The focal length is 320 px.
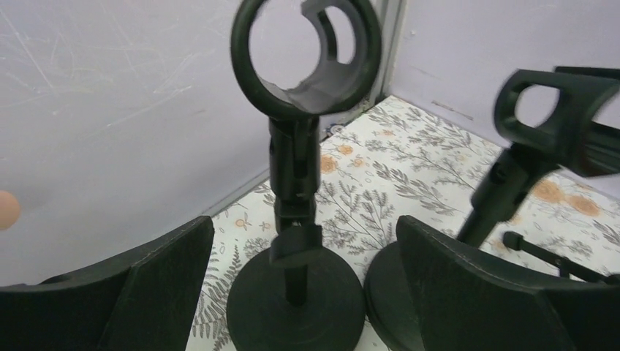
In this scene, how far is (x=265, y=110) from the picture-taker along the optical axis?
3.40 inches

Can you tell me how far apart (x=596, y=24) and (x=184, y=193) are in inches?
17.58

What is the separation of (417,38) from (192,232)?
1.406ft

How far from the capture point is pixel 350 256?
295mm

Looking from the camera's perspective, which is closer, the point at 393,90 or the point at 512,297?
the point at 512,297

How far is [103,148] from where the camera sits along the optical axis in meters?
0.247

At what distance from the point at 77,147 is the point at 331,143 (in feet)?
0.871

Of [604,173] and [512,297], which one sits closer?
[512,297]

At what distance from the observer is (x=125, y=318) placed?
0.077 metres

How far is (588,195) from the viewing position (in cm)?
35.4

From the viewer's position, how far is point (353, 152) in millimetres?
394

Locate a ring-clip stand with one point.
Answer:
(295, 183)

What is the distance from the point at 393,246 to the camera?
0.287 m

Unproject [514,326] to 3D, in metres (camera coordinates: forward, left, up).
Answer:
(0.066, -0.043, -0.031)

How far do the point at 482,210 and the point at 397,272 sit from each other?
114mm

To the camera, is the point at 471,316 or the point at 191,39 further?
the point at 191,39

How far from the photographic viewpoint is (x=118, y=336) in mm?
75

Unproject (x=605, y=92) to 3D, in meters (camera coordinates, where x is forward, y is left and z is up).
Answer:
(0.101, -0.095, 0.028)
